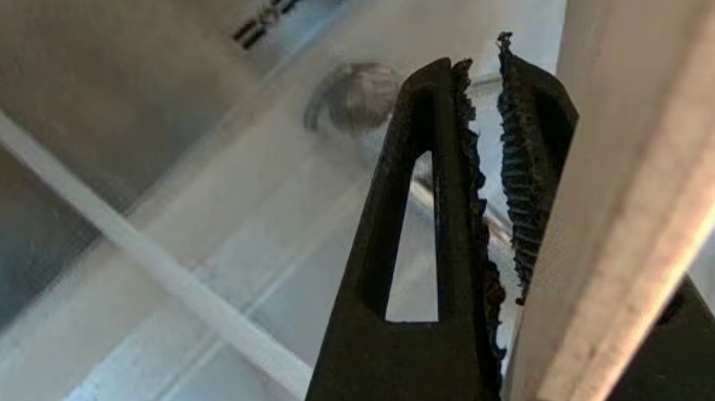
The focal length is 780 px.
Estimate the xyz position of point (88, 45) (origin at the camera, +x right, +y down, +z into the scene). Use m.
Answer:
(-0.167, -0.097, 0.484)

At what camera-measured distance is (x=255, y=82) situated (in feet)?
1.545

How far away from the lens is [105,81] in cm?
47.7

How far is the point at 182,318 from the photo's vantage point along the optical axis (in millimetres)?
528

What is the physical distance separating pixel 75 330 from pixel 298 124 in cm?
17.6

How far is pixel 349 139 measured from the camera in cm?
45.3

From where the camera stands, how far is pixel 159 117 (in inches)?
18.49

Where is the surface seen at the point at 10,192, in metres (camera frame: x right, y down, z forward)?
(-0.202, -0.006, 0.465)

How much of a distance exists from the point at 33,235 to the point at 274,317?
158 millimetres

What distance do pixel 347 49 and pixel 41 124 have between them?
189 mm

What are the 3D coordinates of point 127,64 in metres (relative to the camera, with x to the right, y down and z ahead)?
(-0.142, -0.084, 0.479)

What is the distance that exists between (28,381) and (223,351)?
11.7 cm

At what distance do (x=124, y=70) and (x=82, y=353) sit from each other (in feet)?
0.569

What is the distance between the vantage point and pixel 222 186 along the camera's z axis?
1.577 ft

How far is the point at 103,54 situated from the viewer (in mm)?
481

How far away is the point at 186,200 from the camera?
0.461 meters

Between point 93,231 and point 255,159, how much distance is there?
0.332ft

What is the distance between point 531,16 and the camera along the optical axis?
569mm
